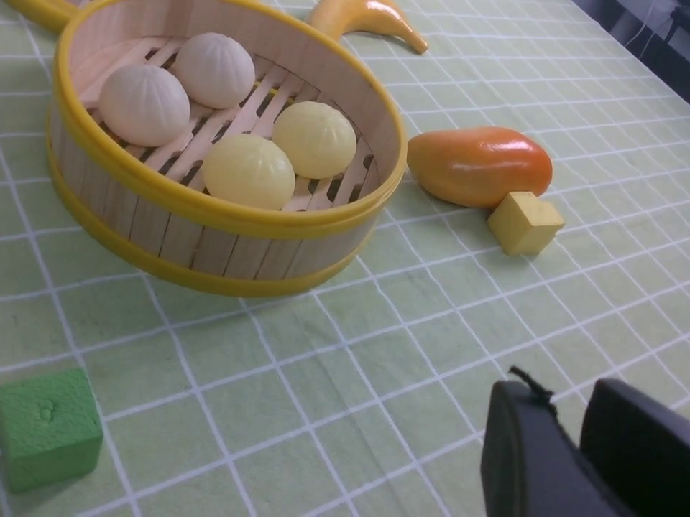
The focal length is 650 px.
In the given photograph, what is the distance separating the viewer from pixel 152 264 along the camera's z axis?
0.356m

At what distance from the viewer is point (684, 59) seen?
1061 millimetres

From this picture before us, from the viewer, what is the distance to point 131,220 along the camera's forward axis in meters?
0.342

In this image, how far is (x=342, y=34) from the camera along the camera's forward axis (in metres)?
0.653

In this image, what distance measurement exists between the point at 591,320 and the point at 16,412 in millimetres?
410

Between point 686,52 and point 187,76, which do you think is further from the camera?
point 686,52

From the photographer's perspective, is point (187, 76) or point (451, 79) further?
point (451, 79)

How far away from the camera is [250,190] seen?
36.2 cm

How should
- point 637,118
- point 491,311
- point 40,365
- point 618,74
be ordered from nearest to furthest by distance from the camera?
point 40,365 → point 491,311 → point 637,118 → point 618,74

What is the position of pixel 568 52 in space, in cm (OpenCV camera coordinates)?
(29.2, -27.1, 87.8)

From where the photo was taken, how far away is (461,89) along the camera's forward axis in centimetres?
68.5

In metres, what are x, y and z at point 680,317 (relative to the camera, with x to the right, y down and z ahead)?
(0.277, 0.049, 0.557)

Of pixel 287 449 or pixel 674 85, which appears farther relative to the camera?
pixel 674 85

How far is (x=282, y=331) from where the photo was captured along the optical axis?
1.225 feet

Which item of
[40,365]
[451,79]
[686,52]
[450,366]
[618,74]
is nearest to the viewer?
[40,365]

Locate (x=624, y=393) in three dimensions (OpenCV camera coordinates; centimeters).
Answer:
(4.6, 2.2, 11.1)

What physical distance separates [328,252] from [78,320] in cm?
14.3

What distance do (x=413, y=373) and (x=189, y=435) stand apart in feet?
0.473

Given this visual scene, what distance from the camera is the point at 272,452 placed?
12.66 inches

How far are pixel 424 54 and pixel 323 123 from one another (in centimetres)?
33.2

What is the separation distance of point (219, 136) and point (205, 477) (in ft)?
0.711

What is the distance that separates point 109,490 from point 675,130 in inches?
31.69

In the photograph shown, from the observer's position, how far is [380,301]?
42.3 cm
